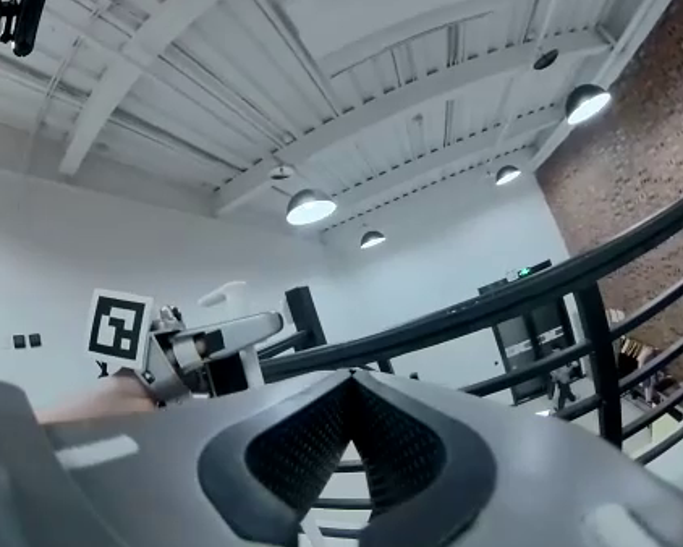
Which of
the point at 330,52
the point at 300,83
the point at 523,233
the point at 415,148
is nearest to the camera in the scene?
the point at 330,52

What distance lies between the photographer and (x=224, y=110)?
1.872m

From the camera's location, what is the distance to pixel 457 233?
204.27 inches

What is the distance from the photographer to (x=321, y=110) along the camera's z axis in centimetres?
226.3

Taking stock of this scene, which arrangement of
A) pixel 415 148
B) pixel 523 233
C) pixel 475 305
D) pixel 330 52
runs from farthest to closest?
pixel 523 233
pixel 415 148
pixel 330 52
pixel 475 305

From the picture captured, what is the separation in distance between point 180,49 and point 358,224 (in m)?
5.145

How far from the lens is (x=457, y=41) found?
1614 mm

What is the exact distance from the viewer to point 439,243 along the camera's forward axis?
5.329 m

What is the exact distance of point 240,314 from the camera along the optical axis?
10.67 inches

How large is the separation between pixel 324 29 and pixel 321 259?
4.763m

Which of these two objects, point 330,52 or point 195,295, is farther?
point 195,295

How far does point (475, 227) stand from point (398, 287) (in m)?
2.255

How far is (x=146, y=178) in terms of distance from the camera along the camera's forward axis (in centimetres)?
217.6

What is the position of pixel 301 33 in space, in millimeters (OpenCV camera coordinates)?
(-272, -1482, 1106)

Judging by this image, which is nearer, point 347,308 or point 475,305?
point 475,305

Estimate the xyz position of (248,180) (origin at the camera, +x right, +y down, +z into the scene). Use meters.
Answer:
(-1.180, -1.146, 2.843)

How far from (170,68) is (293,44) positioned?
96.6 cm

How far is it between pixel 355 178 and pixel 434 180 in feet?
7.434

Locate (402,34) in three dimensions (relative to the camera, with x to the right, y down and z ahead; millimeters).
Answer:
(418, -1698, 1248)

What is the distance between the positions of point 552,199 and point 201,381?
6.526m

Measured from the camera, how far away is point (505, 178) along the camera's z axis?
379.6 centimetres

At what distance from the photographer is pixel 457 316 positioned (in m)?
0.572

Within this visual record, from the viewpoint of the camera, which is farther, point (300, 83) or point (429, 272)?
point (429, 272)
